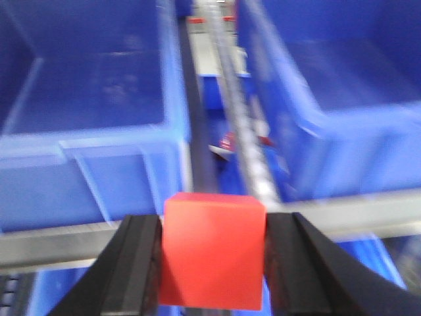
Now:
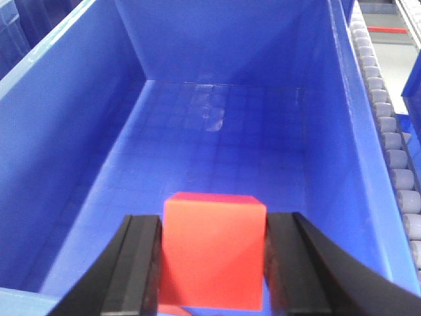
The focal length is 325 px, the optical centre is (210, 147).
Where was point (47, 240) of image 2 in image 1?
out of view
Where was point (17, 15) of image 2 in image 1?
out of view
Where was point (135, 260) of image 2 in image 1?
on the gripper
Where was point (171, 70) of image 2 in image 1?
[55, 47]
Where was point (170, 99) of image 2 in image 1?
[57, 70]
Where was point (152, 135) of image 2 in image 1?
[43, 97]
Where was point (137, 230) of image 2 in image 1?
on the gripper
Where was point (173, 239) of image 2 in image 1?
moved
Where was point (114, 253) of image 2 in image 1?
on the gripper
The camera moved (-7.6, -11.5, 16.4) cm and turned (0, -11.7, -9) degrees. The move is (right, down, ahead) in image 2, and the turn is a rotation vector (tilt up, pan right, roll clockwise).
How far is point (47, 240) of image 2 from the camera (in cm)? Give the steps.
Same point in image 1: out of view, so can't triangulate
Estimated depth ≈ 39.3 cm
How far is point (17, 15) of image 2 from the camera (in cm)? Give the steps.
Same point in image 1: out of view, so can't triangulate
Estimated depth ≈ 50.8 cm
